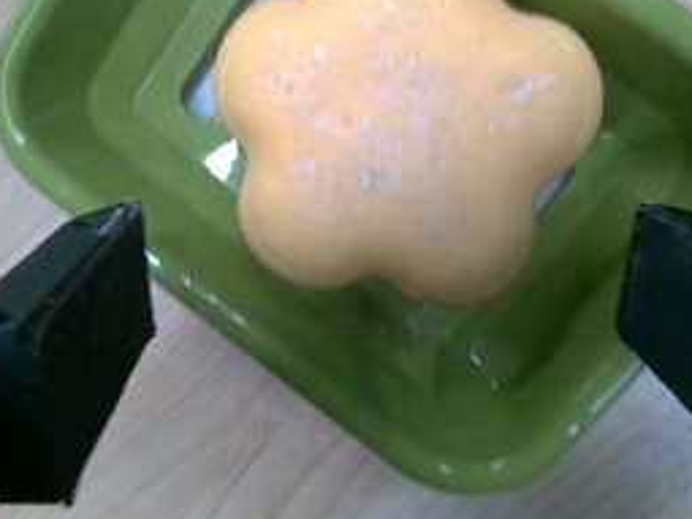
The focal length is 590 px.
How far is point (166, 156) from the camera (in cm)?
12.6
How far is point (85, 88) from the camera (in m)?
0.119
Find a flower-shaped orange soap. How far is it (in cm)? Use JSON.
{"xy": [408, 96], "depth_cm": 7.7}
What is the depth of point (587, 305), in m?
0.120
